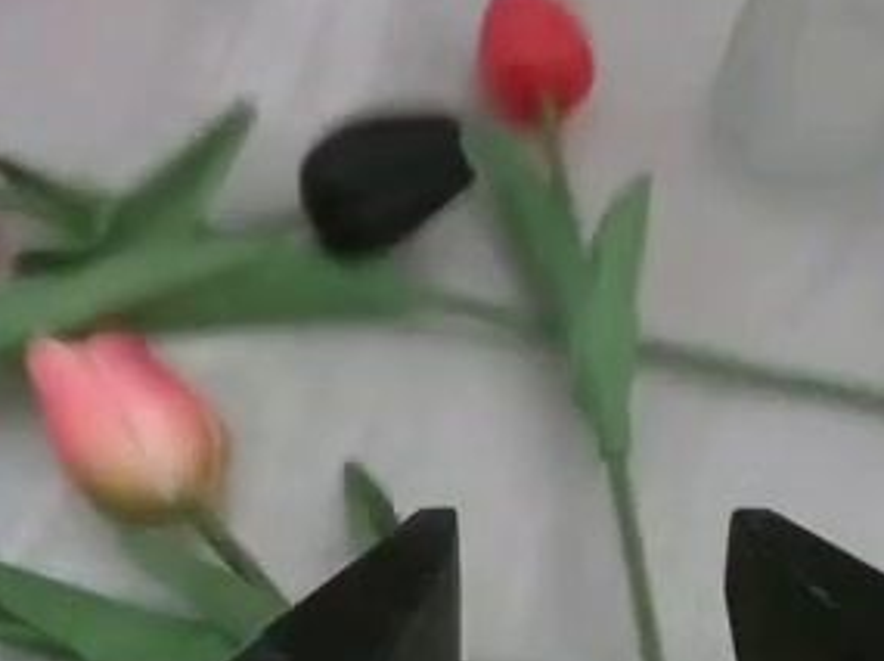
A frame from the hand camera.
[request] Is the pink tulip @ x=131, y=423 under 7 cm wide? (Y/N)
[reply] Y
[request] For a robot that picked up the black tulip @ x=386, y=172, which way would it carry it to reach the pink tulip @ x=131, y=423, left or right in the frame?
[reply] Left
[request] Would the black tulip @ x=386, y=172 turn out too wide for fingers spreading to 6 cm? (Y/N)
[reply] N
